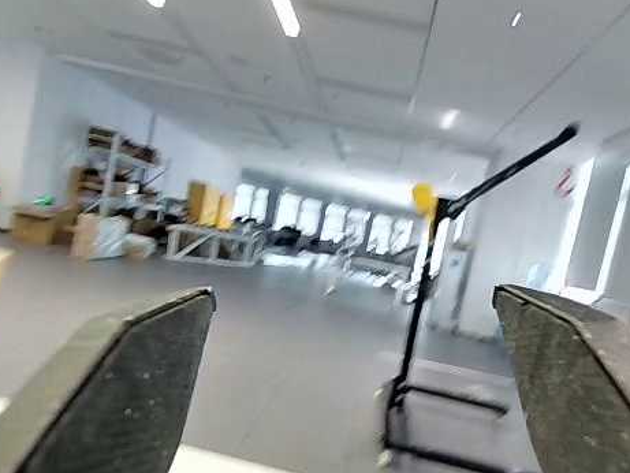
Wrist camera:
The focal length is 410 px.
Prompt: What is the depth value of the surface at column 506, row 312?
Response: 9.3 centimeters

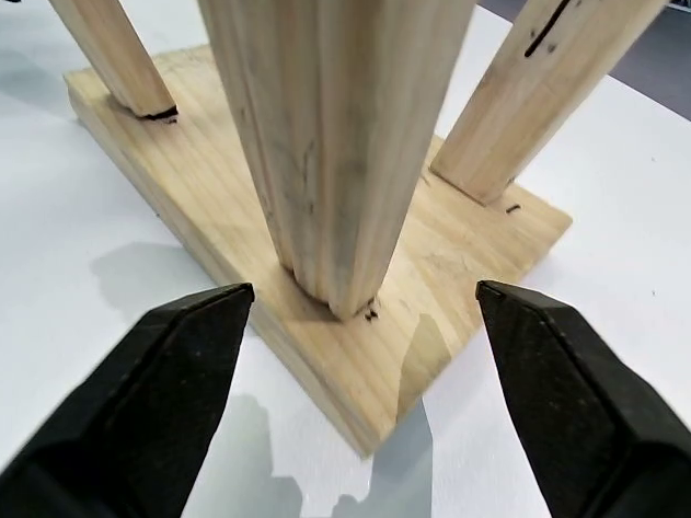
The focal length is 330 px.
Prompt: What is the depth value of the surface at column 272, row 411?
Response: 11.5 centimeters

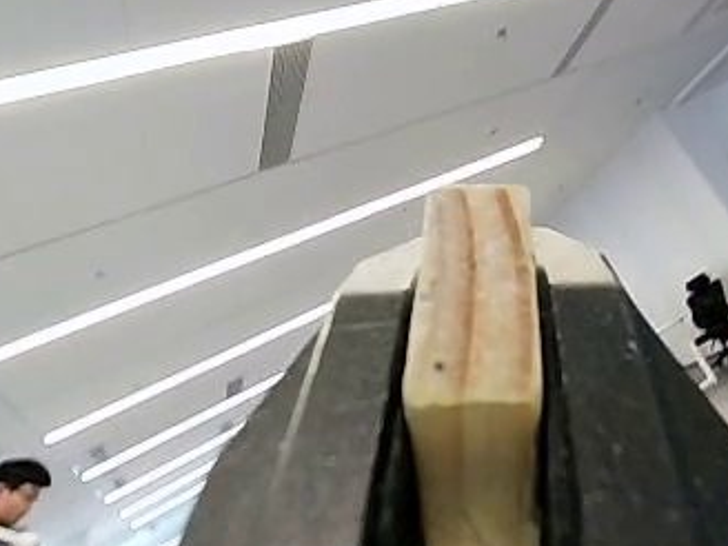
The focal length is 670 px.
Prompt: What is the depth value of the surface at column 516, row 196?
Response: 8.9 centimeters

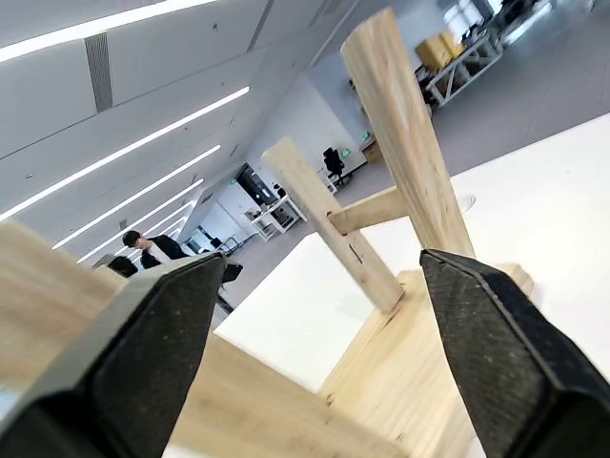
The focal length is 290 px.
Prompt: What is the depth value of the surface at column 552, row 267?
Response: 24.2 centimeters

